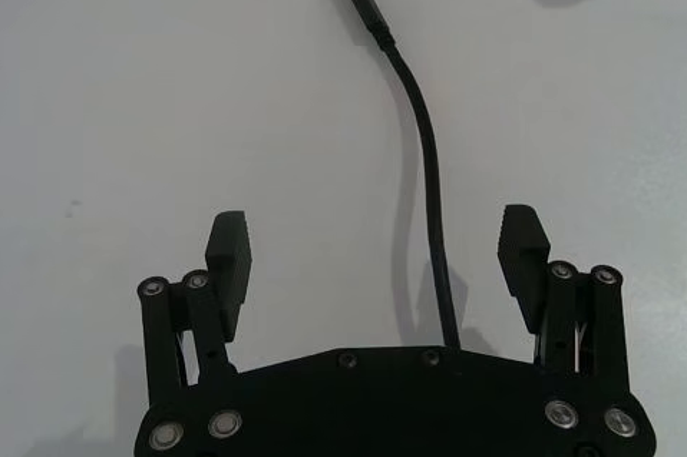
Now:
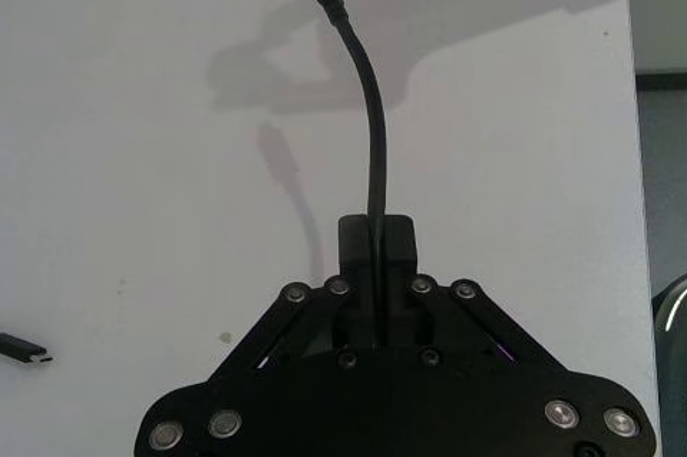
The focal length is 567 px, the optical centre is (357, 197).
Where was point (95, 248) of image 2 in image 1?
[52, 146]
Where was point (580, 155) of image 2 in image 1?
[678, 153]
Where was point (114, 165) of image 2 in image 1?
[93, 42]
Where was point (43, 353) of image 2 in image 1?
out of view
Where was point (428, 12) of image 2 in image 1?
out of view
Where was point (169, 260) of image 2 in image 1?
[149, 181]
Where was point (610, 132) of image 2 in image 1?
out of view
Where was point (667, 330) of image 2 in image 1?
hidden
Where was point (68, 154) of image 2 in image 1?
[34, 14]
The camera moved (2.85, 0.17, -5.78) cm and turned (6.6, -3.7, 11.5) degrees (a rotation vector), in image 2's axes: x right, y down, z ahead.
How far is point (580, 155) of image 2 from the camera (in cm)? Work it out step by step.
In image 1: (678, 153)
Lens distortion: small
Without the rotation = (678, 153) rotated by (-6.6, 3.7, -11.5) degrees = (716, 149)
Shift in x = 716 - 580 = 136 px
Pixels from centre = 716 - 357 = 359 px
Depth = (focal length × move right - pixels from centre × move ahead) / shift = (567 × 2.85 - 359 × (-5.78)) / 136 = (1615.95 - (-2075.02)) / 136 = 3690.97 / 136 = 27.1 cm
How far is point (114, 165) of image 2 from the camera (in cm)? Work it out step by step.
In image 1: (93, 42)
Lens distortion: small
Without the rotation = (93, 42) rotated by (-6.6, 3.7, -11.5) degrees = (123, 162)
Shift in x = 123 - 114 = 9 px, too small to triangulate
Depth by eye ≈ 28.1 cm
